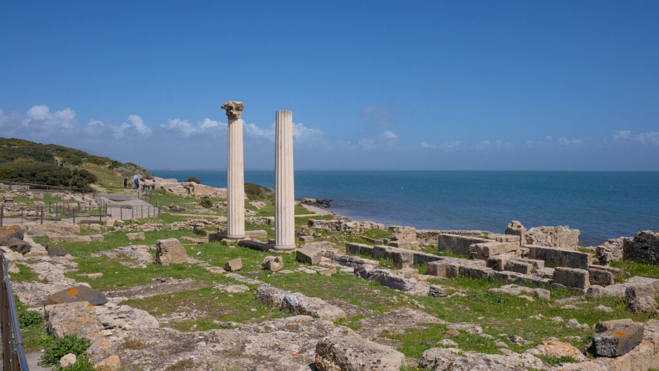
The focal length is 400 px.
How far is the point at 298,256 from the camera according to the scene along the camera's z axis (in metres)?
14.0

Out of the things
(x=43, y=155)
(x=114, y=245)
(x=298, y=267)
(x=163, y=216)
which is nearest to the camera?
(x=298, y=267)

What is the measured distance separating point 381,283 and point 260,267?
12.7 feet

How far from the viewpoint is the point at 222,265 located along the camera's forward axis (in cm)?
1302

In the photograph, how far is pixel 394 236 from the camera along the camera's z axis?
21719 mm

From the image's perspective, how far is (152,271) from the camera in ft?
38.6

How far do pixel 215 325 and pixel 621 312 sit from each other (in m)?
9.03

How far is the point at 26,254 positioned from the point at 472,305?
1331cm

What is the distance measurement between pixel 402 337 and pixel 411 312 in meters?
1.66

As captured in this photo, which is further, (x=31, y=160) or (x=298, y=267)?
(x=31, y=160)

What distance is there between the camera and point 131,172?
5975 centimetres

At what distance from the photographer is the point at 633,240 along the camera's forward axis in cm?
1739

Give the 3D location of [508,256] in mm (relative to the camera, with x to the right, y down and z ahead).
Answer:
(7045, 2783, 15609)

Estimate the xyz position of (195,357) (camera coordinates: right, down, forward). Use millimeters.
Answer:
(-1743, 2243, 5184)

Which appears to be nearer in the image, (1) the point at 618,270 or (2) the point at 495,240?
(1) the point at 618,270

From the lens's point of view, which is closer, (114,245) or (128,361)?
(128,361)

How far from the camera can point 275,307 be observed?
8.40 meters

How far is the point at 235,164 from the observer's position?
17.0 meters

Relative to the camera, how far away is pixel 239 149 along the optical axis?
17062 millimetres

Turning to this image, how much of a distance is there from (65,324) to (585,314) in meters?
10.2

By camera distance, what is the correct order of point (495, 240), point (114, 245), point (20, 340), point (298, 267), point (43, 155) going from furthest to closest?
point (43, 155), point (495, 240), point (114, 245), point (298, 267), point (20, 340)

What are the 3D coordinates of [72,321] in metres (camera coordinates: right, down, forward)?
(-3.76, 2.00, 5.81)

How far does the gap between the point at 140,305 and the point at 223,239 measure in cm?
883
